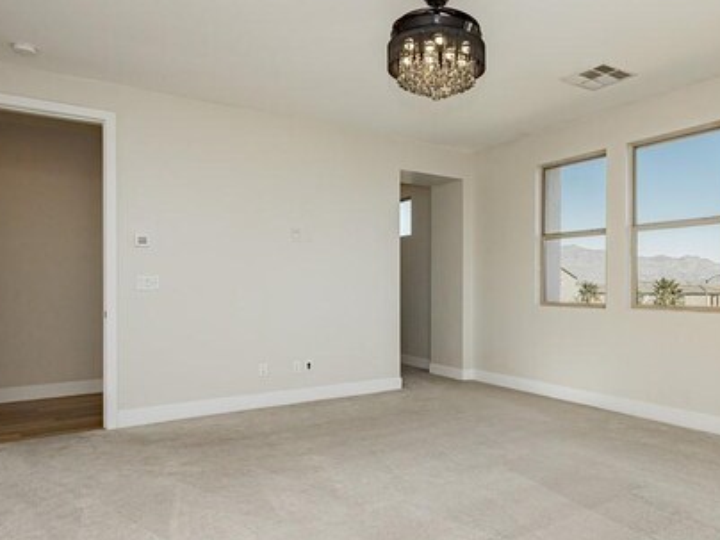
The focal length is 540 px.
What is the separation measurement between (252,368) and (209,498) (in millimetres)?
2333

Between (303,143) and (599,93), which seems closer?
(599,93)

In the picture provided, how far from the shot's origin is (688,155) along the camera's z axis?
14.4ft

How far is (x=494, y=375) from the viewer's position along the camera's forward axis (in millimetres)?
6315

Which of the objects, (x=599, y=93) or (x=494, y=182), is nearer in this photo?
(x=599, y=93)

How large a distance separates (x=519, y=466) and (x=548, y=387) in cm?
240

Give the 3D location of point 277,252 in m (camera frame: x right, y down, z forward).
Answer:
(-0.79, -0.17, 5.52)

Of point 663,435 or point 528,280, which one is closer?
point 663,435

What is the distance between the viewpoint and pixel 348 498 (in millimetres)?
2944

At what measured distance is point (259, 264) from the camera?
5.42 metres

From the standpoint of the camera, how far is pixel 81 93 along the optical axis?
4.75 m

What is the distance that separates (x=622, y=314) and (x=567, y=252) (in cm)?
103

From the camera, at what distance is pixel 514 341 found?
6042 mm

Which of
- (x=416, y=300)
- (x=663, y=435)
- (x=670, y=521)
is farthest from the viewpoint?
(x=416, y=300)

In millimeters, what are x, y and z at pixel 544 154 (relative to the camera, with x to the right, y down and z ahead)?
(2020, -1258, 5717)

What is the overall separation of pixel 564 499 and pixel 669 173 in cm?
321

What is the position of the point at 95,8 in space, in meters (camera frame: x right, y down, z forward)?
(-1.56, -1.57, 3.57)

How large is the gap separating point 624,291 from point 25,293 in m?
6.22

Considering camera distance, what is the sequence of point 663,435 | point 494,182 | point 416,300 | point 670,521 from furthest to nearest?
point 416,300
point 494,182
point 663,435
point 670,521

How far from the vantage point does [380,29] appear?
3.59 m

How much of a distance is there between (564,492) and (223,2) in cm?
346

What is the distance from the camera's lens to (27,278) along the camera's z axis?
20.8ft

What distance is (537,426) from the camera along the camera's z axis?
169 inches
